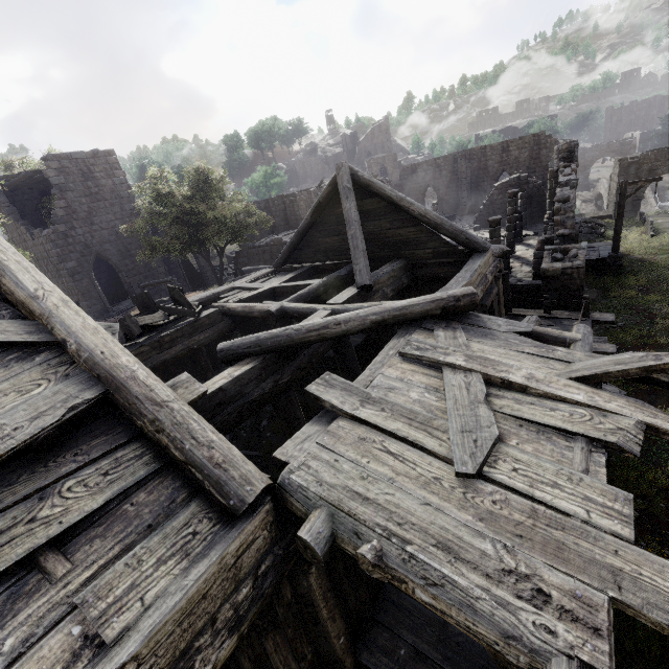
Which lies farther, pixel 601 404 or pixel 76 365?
pixel 601 404

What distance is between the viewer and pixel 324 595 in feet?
12.0

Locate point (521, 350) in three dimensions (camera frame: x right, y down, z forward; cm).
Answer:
(279, 24, 500)

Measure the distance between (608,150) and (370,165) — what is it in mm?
38967

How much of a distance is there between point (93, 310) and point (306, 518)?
24.0 m

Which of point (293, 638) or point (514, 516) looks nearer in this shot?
point (514, 516)

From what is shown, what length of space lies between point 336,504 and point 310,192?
3124 centimetres

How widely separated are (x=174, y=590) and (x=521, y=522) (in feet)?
9.26

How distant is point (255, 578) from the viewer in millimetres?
2930

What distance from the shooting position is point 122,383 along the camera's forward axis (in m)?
3.43

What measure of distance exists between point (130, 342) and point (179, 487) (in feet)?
23.6

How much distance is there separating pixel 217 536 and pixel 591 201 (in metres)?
66.1

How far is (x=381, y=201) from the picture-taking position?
1075 cm

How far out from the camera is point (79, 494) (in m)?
2.86

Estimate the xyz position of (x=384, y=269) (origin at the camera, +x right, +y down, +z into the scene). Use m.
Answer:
(1.53, -2.01, 10.31)

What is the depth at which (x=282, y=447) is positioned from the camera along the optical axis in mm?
3709

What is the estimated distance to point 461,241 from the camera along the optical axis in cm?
975

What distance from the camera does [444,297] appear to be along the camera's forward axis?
592 cm

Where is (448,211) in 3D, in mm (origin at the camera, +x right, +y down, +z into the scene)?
(14115, -15146, 41250)

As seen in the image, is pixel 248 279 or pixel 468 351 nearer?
pixel 468 351

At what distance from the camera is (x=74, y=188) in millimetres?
20375

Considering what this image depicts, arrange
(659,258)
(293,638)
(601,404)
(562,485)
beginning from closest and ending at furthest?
(562,485), (293,638), (601,404), (659,258)

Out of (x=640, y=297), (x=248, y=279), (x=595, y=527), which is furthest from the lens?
(x=640, y=297)
